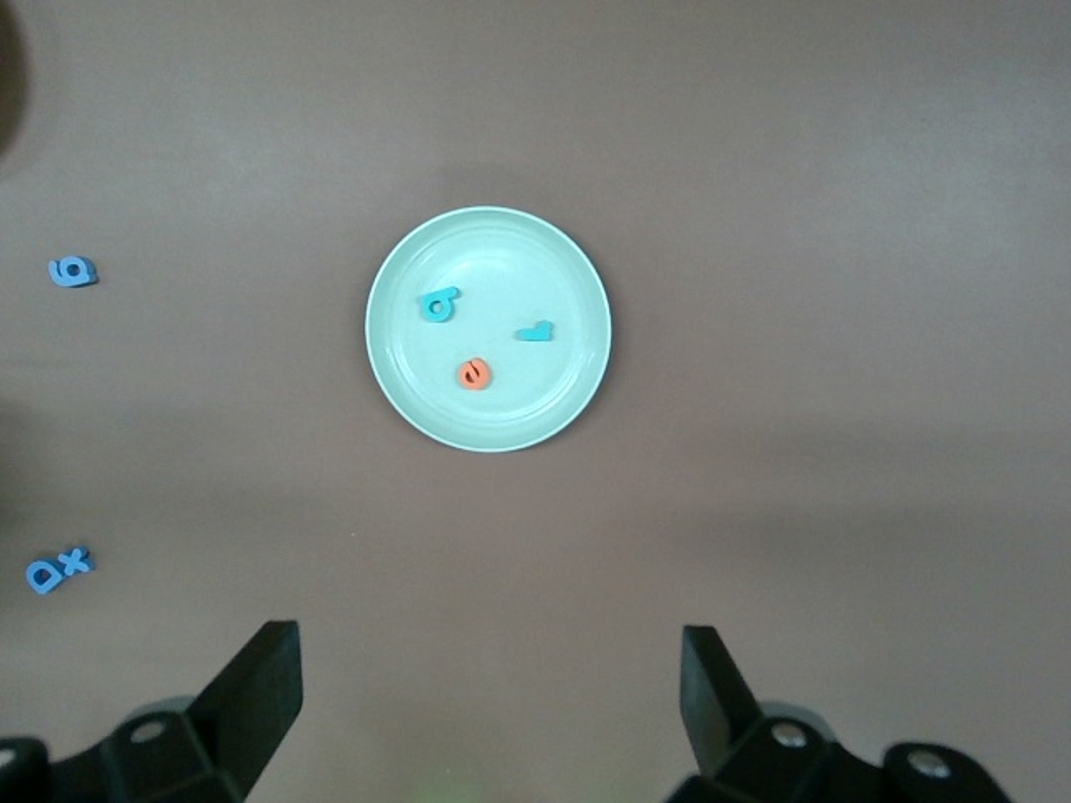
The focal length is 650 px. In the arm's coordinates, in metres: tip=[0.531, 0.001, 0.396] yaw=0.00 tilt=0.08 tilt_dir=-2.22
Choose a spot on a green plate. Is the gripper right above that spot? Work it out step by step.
Green plate: at (501, 253)
Where the gripper would land: (543, 393)
Error right in the image ~ -0.034 m
Error up in the image ~ 0.116 m
Image right, in the arm's axes = (cos(yaw), sin(yaw)) = (cos(0.00), sin(0.00)) = (1.000, 0.000)
Image up, in the arm's axes = (-sin(yaw), cos(yaw)) = (0.000, 1.000)
Move = error right * image right + error up * image up = -0.034 * (1.000, 0.000) + 0.116 * (0.000, 1.000) = (-0.034, 0.116) m
New position = tip + move = (0.531, 0.001) + (-0.034, 0.116) = (0.497, 0.117) m
Length of the move = sqrt((-0.034)**2 + 0.116**2) = 0.121 m
Lined up (within 0.02 m)? 0.121 >= 0.02, so no
